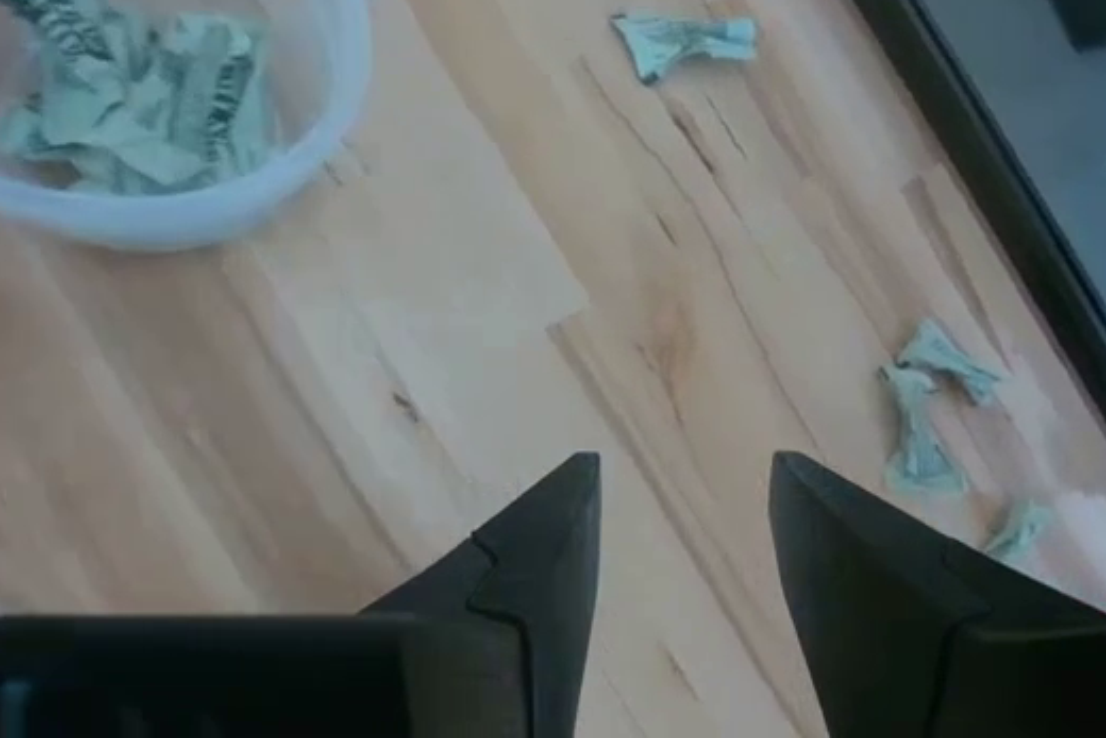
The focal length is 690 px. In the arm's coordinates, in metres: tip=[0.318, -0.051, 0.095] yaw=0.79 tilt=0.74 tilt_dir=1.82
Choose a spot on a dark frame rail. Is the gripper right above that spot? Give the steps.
Dark frame rail: pixel (890, 15)
Spot straight below the gripper: (498, 506)
Gap right in the picture ≈ 0.188 m
Gap up in the picture ≈ 0.244 m
Picture right, in the arm's axes = (cos(yaw), sin(yaw)) = (cos(0.79), sin(0.79)) = (0.704, 0.710)
Picture up, in the arm's axes = (-sin(yaw), cos(yaw)) = (-0.710, 0.704)
Move = gap right × picture right + gap up × picture up = 0.188 × (0.704, 0.710) + 0.244 × (-0.710, 0.704) = (-0.041, 0.305) m
Goal = tip + move = (0.318, -0.051) + (-0.041, 0.305) = (0.277, 0.254) m
Length of the move = √((-0.041)² + 0.305²) = 0.308 m
Lined up (within 0.02 m)? 0.308 ≥ 0.02, so no
